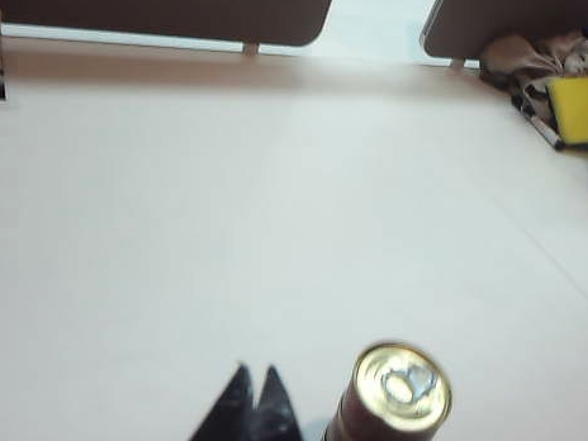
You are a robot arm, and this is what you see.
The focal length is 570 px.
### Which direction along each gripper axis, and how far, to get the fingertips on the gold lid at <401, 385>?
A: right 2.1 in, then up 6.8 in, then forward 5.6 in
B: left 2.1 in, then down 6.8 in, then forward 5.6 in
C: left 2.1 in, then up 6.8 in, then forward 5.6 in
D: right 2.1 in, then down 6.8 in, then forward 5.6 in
D

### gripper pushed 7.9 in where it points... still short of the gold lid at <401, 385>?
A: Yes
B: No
B

